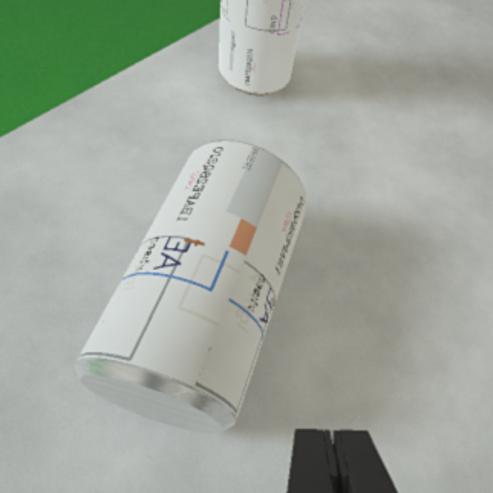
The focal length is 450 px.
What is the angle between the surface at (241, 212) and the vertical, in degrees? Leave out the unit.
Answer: 77
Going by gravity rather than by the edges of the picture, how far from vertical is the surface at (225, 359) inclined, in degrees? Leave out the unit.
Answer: 47
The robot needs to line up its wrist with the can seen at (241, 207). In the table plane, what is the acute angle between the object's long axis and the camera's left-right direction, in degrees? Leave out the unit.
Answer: 72
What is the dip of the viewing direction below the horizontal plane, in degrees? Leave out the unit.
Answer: 57
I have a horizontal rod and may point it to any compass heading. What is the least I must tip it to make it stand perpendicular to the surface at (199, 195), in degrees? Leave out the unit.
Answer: 68
